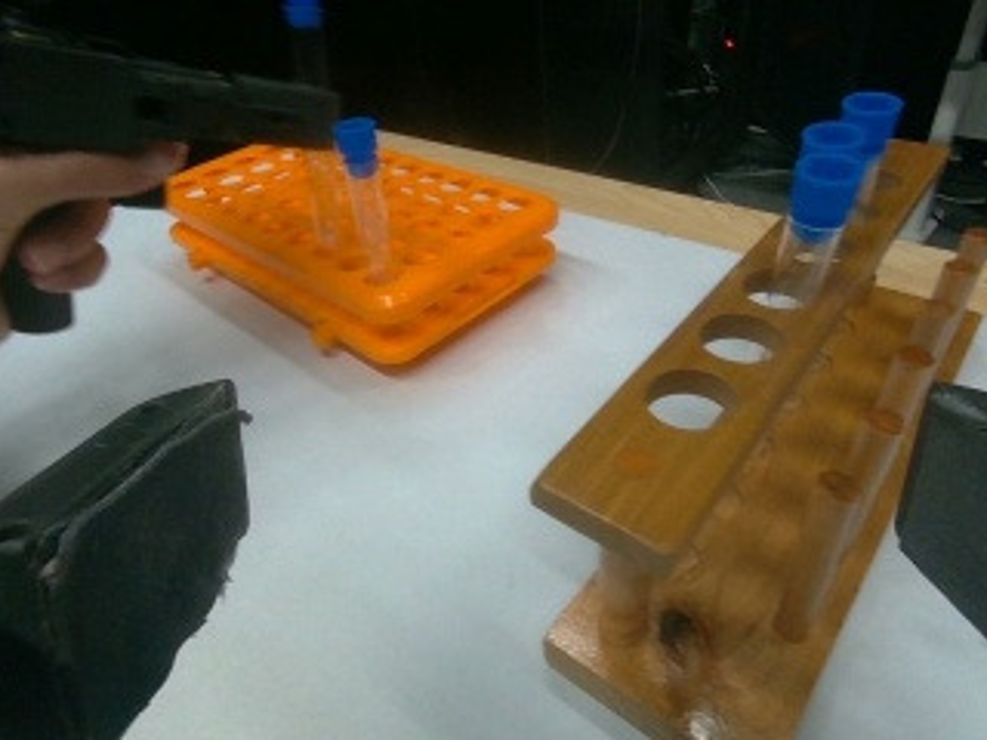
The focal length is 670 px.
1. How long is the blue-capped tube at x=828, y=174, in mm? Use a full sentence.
A ruler laid along the blue-capped tube at x=828, y=174 would read about 42 millimetres.
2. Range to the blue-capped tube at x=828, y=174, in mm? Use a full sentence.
The blue-capped tube at x=828, y=174 appears at a camera distance of 178 millimetres.
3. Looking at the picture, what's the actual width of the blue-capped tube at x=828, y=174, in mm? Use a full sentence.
Measured across, the blue-capped tube at x=828, y=174 comes to 14 millimetres.
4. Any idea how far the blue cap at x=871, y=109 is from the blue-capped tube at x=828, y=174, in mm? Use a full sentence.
The blue cap at x=871, y=109 and the blue-capped tube at x=828, y=174 are 52 millimetres apart.
